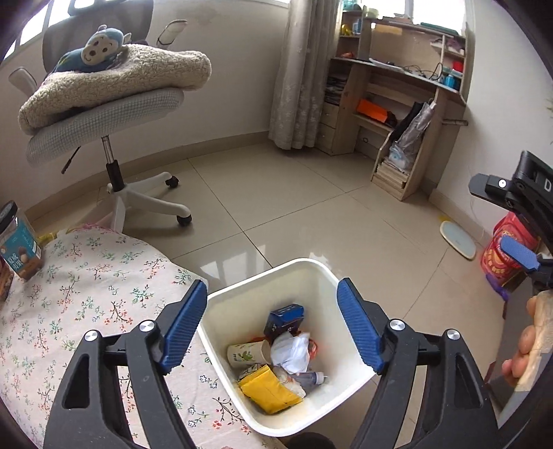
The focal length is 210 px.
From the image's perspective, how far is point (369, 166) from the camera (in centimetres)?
138.3

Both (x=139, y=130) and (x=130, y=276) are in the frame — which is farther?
(x=139, y=130)

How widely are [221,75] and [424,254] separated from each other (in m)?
1.45

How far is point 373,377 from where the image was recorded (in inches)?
16.56

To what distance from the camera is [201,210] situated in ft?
2.83

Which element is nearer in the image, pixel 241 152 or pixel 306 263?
pixel 306 263

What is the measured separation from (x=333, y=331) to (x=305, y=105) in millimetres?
1220

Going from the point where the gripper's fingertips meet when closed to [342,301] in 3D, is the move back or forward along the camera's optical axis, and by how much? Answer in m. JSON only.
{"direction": "back", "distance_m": 0.028}

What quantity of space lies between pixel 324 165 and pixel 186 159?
878mm

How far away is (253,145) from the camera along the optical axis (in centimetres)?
142.4

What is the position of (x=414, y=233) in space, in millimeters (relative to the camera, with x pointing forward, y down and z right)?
(865, 26, 690)

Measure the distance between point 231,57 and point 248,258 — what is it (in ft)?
3.85

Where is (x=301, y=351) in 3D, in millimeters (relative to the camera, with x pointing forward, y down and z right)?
(336, 220, 53)

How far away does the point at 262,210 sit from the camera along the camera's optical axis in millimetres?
896

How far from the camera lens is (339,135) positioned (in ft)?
4.43

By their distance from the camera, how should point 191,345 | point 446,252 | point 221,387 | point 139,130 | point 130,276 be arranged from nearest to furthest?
point 221,387 → point 191,345 → point 130,276 → point 446,252 → point 139,130

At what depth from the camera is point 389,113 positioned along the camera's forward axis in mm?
1104

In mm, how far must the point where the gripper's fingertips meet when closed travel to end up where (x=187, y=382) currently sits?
196

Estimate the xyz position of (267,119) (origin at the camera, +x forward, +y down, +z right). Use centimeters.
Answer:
(138.4, -78.2, -3.5)

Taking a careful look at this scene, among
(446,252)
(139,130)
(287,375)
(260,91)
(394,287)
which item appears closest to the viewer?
(287,375)

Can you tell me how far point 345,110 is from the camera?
122.3cm

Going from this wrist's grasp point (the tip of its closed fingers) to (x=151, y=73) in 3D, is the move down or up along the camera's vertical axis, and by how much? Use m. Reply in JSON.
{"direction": "up", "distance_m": 0.402}

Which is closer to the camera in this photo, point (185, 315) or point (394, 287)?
point (185, 315)

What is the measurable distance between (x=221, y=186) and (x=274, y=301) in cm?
75.8

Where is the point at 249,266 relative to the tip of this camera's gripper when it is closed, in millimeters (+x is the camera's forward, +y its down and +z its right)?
(544, 86, -72)

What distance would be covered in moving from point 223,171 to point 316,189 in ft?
1.68

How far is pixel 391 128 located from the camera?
1120 millimetres
